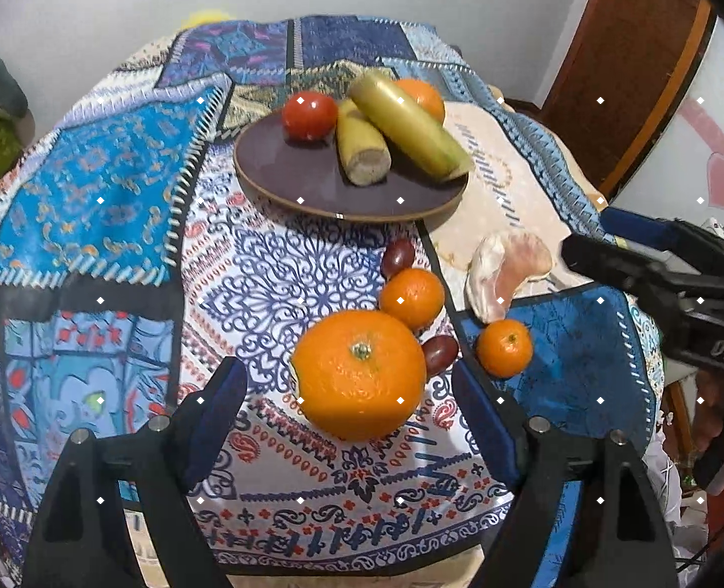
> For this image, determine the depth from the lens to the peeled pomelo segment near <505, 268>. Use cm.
The z-distance from the camera to the peeled pomelo segment near <505, 268> is 19.3 centimeters.
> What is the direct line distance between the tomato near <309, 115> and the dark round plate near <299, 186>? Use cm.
Measured point to point, the tomato near <309, 115> and the dark round plate near <299, 186> are 7.1 centimeters apart.
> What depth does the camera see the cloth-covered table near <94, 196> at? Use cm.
The estimated depth of the cloth-covered table near <94, 196> from the camera is 17.5 centimeters.
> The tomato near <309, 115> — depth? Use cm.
The tomato near <309, 115> appears at a camera distance of 22.1 centimeters.
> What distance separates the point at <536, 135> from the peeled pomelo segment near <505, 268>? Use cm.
The 3D distance between the point at <536, 135> and the peeled pomelo segment near <505, 268> comes to 26.9 centimeters.
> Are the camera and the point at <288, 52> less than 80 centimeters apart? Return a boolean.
true
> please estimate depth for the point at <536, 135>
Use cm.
The point at <536, 135> sits 32.3 centimeters from the camera.
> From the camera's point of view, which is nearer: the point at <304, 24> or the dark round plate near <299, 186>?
Out of the point at <304, 24> and the dark round plate near <299, 186>, closest to the camera is the dark round plate near <299, 186>.
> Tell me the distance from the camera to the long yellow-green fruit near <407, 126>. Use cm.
The distance from the camera to the long yellow-green fruit near <407, 126> is 20.2 centimeters.
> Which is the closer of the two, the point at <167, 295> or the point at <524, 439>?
In this photo, of the point at <167, 295> and the point at <524, 439>, the one closer to the camera is the point at <524, 439>.
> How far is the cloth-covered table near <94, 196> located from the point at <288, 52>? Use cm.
The vector from the cloth-covered table near <94, 196> to the point at <288, 52> has a length of 38.2 centimeters.
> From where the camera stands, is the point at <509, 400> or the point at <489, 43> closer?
Comparing the point at <509, 400> with the point at <489, 43>, the nearer to the camera is the point at <509, 400>.
